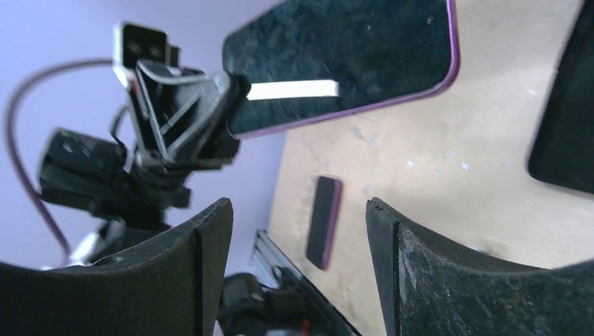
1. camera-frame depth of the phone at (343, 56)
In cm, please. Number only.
13.7
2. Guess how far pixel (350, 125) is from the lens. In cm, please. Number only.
48.1
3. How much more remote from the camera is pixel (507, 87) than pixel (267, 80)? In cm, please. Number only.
9.1
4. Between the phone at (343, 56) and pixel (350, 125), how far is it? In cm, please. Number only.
34.9
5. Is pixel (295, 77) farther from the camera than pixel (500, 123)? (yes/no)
no
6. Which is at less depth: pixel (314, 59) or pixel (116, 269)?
pixel (116, 269)
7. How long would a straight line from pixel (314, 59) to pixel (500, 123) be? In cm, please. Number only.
20.5
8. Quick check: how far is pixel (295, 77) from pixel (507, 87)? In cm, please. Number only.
21.3
